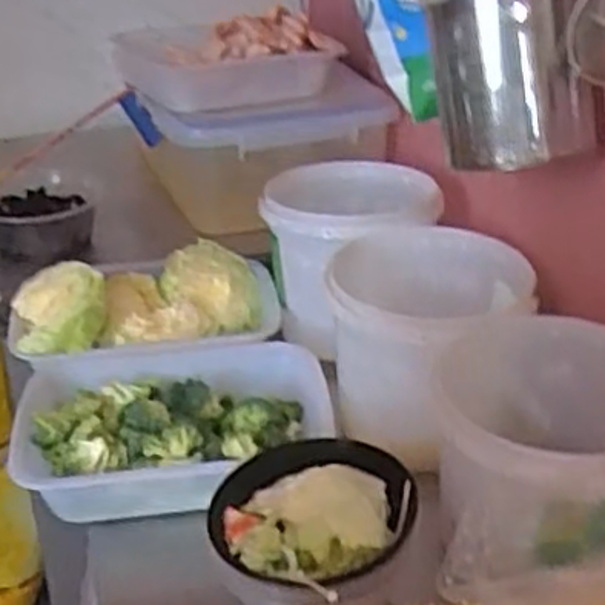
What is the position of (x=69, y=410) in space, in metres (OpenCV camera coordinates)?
(-0.230, 0.107, 0.993)

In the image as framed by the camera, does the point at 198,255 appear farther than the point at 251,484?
Yes

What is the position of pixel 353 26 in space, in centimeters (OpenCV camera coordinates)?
(10.5, -55.7, 190.0)

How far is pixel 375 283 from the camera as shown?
103.9 cm

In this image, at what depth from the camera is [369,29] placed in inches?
38.31

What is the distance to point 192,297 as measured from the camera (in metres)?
1.221

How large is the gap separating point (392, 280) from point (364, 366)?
12.4 centimetres

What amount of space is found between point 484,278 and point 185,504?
15.48 inches

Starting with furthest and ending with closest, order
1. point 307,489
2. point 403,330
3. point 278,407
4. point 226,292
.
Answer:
point 226,292 > point 278,407 > point 403,330 > point 307,489

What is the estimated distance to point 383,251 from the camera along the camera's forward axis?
105.4 centimetres

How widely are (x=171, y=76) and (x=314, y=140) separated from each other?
0.706 ft

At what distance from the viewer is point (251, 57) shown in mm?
1296

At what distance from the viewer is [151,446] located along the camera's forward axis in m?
0.937

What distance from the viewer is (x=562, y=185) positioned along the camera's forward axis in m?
0.956

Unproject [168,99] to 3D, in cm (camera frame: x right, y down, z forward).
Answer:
(-18.7, -28.9, 136.8)

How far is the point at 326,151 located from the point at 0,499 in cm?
88.8

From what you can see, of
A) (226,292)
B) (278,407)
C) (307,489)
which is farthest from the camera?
(226,292)

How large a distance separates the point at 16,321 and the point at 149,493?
13.41 inches

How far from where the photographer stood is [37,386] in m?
1.069

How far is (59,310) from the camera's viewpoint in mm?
1099

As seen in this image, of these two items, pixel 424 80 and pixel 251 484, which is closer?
pixel 251 484

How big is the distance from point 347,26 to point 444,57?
3.331ft

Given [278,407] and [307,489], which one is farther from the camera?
[278,407]
